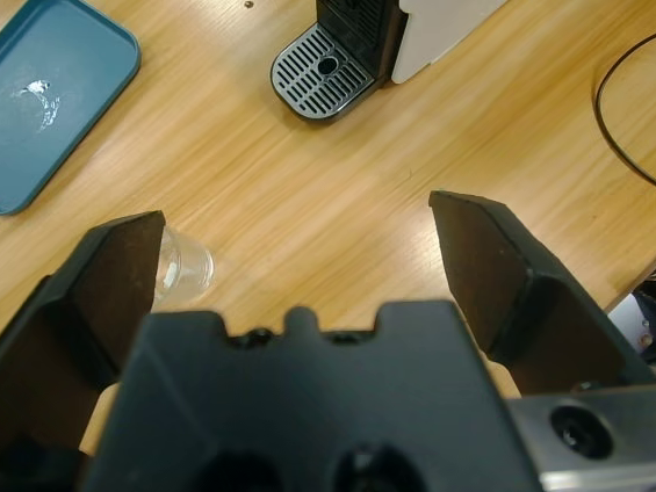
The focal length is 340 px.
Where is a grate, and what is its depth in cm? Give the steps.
Location: (318, 79)
Edge pixels: (286, 47), (345, 106)
Size in pixels = √((345 - 286)² + (106 - 47)²) = 83 px
True size ≈ 8.2 cm
Distance = focal length · true size / size in pixels = 340 · 8.2 / 83 = 33.6 cm
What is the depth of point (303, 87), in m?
0.32
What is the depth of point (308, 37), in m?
0.33
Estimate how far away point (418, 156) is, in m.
0.33
